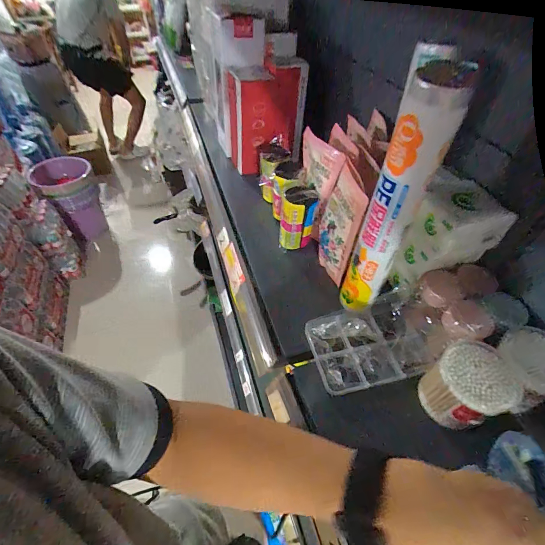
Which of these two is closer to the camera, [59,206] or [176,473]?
[176,473]

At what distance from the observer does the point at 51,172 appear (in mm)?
2284

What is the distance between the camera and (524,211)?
0.364m

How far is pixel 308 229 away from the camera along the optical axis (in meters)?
0.527

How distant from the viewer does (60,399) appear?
8.49 inches

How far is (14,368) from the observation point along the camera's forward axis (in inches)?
7.83

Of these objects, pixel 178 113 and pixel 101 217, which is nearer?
pixel 178 113

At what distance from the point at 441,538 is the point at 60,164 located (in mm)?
2841

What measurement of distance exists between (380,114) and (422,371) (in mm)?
458

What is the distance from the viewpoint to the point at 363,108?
0.540 metres

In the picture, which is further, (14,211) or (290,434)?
(14,211)

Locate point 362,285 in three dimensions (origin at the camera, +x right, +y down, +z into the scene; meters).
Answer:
(0.120, 0.017, 0.414)

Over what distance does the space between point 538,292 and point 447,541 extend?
31.7 centimetres

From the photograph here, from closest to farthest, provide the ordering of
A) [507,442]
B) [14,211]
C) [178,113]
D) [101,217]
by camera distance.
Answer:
[507,442], [178,113], [14,211], [101,217]

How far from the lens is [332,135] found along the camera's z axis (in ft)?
1.758

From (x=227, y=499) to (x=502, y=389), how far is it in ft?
0.952

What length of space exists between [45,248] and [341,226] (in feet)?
6.415

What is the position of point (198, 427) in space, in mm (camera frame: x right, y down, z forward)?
(-74, 155, 310)

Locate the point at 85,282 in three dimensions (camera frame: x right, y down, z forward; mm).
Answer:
(-1209, 62, 2005)

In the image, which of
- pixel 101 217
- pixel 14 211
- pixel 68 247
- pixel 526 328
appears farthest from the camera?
pixel 101 217

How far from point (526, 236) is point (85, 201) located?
2.558m

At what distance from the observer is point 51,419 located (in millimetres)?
207

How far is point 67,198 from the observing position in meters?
2.051
